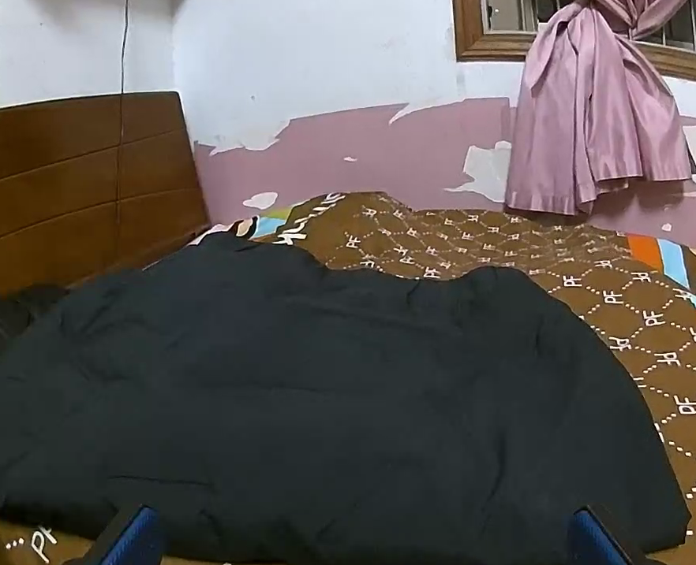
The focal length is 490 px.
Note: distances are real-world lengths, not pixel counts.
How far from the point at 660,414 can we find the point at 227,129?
1451 mm

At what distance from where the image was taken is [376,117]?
51.98 inches

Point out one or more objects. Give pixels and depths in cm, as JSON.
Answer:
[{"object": "black clothing", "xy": [311, 405], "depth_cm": 26.0}]

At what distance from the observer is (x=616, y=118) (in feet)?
3.285

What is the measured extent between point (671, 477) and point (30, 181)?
1214mm

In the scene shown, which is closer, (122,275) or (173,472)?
(173,472)

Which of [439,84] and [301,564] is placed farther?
[439,84]

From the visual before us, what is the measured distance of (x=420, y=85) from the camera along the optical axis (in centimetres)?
125.0

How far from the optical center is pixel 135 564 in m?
0.085

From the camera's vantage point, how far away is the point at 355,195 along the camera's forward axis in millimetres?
1155

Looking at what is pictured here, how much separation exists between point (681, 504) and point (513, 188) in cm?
107.4

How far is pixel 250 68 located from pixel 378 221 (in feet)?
2.501

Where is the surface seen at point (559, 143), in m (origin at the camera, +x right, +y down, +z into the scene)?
(0.512, -0.365, 1.090)

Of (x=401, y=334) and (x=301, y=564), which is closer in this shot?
(x=301, y=564)

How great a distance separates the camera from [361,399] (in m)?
0.265

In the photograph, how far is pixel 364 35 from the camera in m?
1.253

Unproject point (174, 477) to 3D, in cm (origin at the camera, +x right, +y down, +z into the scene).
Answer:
(-9.7, 10.3, 23.8)

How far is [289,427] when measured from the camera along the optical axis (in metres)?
0.250
